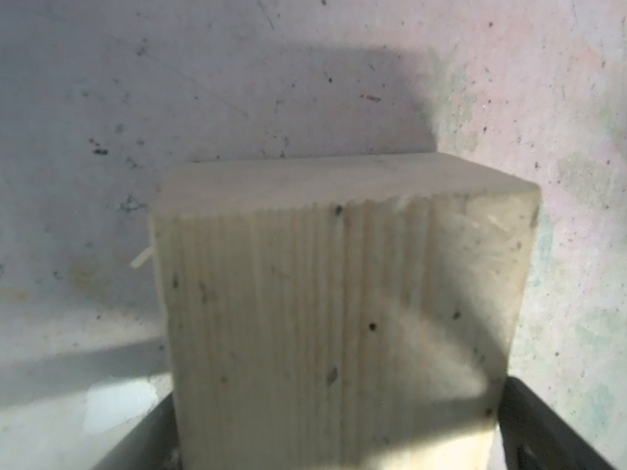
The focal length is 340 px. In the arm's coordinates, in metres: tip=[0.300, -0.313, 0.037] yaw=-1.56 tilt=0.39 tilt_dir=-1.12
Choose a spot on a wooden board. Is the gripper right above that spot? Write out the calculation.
Wooden board: at (343, 272)
Going straight down, the gripper lands at: (347, 384)
Gap right in the picture ~ -0.007 m
Gap up in the picture ~ 0.044 m
Picture right, in the arm's axes = (cos(yaw), sin(yaw)) = (cos(-1.56), sin(-1.56)) = (0.011, -1.000)
Picture up, in the arm's axes = (-sin(yaw), cos(yaw)) = (1.000, 0.011)
Move = gap right * picture right + gap up * picture up = -0.007 * (0.011, -1.000) + 0.044 * (1.000, 0.011) = (0.044, 0.007) m
Goal = tip + move = (0.300, -0.313) + (0.044, 0.007) = (0.344, -0.306) m
Distance to move = sqrt(0.044**2 + 0.007**2) = 0.045 m
Lined up (within 0.02 m)? 0.045 >= 0.02, so no
